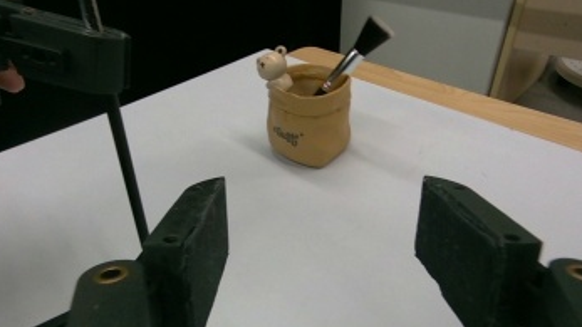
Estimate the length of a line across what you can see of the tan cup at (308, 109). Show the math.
Physical size ≈ 10.2 cm
Endpoints: (308, 64), (308, 165)
Size in the image = 165 - 64 = 101 px
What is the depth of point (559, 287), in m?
0.06
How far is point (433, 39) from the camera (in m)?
1.42
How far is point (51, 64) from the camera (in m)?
0.14
